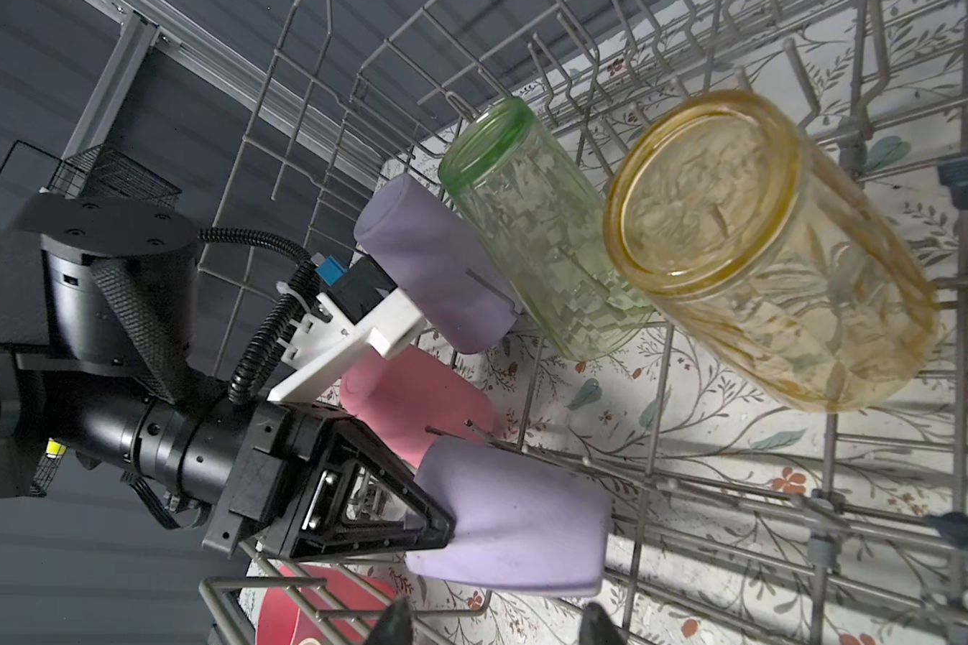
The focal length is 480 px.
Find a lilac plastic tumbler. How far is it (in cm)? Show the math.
Pixel: (530, 513)
Edges: (445, 508), (606, 539)
Span in the image = √((606 - 445)² + (539 - 508)²) = 164 px
Physical span ≈ 8.7 cm
Depth = focal length × physical span / span in the image = 480 × 8.7 / 164 = 25.5 cm
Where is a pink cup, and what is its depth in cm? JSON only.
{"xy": [406, 393], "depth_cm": 32.9}
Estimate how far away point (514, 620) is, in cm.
35.5
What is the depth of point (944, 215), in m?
0.244
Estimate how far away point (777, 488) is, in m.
0.260
